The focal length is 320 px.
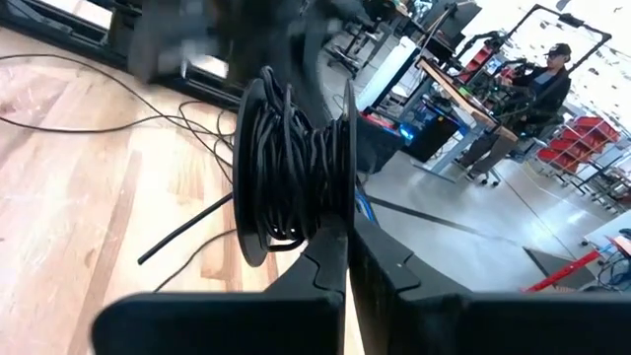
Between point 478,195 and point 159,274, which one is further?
point 478,195

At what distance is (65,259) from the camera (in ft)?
0.841

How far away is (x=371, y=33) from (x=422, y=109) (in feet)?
5.329

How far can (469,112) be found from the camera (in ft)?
9.248

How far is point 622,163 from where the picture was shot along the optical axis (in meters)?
4.564

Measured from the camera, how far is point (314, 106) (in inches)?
9.30

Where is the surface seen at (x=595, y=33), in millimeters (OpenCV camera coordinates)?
(2593, -1312, 2913)

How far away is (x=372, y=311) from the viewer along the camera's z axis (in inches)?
2.88

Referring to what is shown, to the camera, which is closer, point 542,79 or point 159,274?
point 159,274

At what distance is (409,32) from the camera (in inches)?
165.99

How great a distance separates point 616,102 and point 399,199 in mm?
3954

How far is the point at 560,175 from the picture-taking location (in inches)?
201.23

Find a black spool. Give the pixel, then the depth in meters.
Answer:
(295, 169), 0.121 meters

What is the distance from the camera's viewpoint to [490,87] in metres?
3.322

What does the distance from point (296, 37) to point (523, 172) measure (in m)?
6.359

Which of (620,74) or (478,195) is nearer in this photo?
(478,195)

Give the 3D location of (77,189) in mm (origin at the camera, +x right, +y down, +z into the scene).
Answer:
(-228, 14, 304)

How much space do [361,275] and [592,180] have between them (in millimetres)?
6360
